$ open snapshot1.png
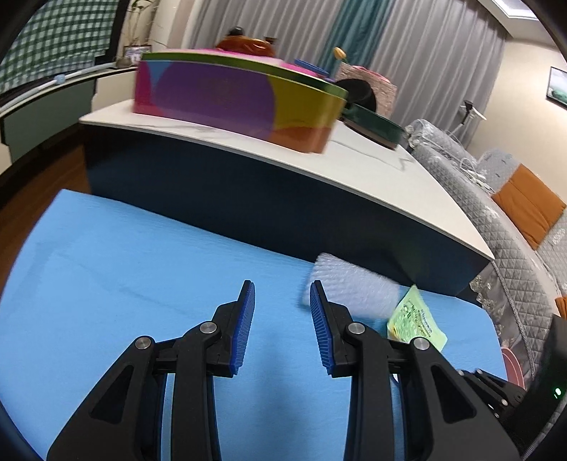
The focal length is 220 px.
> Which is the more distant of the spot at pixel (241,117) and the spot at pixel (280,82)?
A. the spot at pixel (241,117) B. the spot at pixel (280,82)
A. the spot at pixel (241,117)
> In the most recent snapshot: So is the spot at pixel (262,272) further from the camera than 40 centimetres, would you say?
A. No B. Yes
A. No
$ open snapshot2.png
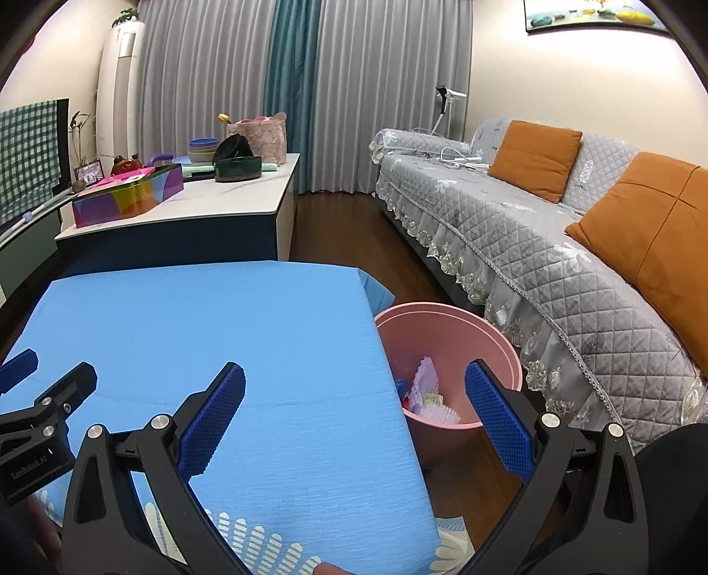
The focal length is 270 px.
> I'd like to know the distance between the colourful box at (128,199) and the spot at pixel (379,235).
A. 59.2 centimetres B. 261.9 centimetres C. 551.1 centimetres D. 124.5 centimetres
D. 124.5 centimetres
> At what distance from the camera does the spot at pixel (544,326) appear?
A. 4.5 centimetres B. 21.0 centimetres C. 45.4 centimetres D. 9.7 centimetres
C. 45.4 centimetres
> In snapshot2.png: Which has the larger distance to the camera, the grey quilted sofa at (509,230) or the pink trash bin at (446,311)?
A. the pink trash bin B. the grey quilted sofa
B. the grey quilted sofa
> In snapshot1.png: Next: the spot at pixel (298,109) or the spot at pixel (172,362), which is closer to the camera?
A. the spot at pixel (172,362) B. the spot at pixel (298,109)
A. the spot at pixel (172,362)
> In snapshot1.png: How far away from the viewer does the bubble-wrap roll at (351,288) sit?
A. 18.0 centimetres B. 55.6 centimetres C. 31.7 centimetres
A. 18.0 centimetres
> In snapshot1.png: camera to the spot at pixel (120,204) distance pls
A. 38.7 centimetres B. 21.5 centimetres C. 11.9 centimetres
B. 21.5 centimetres
